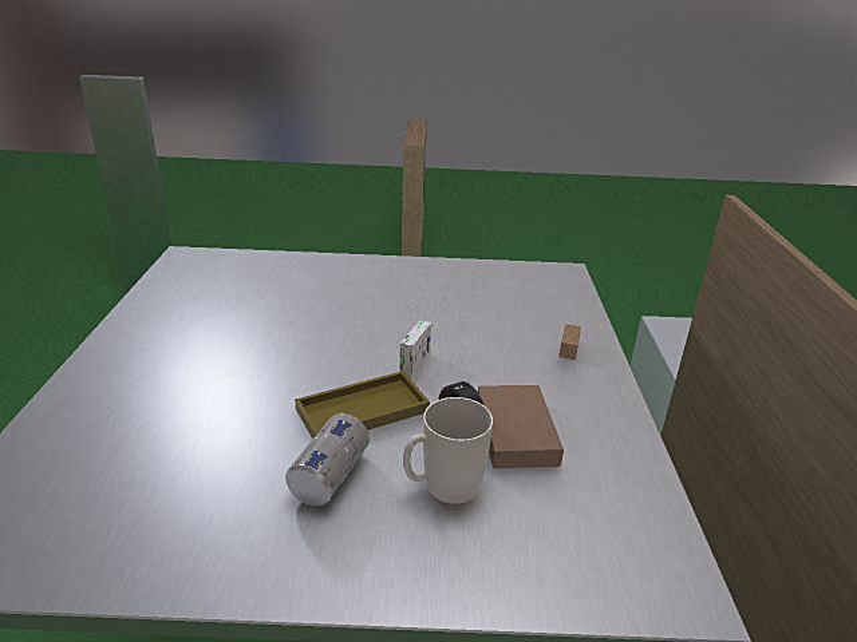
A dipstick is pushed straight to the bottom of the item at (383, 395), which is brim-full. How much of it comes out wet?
Roughly 1.4 centimetres

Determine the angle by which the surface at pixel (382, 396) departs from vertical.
Roughly 90°

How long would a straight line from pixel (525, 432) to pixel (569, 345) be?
Roughly 27.3 centimetres

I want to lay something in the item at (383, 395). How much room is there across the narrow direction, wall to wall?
Roughly 8.3 centimetres

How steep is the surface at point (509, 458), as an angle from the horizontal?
Roughly 89°

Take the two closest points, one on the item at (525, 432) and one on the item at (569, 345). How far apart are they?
Roughly 14.5 centimetres

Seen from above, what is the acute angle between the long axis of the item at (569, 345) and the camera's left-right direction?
Roughly 74°

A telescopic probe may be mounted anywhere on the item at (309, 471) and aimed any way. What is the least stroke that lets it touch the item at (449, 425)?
Roughly 7.3 centimetres

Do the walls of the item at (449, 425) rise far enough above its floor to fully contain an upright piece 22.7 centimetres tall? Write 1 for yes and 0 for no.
0

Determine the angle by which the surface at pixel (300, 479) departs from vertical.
Roughly 0°

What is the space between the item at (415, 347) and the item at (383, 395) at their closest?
Roughly 0.7 centimetres

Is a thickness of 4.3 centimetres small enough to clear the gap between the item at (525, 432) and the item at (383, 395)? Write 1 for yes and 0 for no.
1

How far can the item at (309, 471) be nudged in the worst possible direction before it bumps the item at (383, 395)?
Roughly 0.8 centimetres

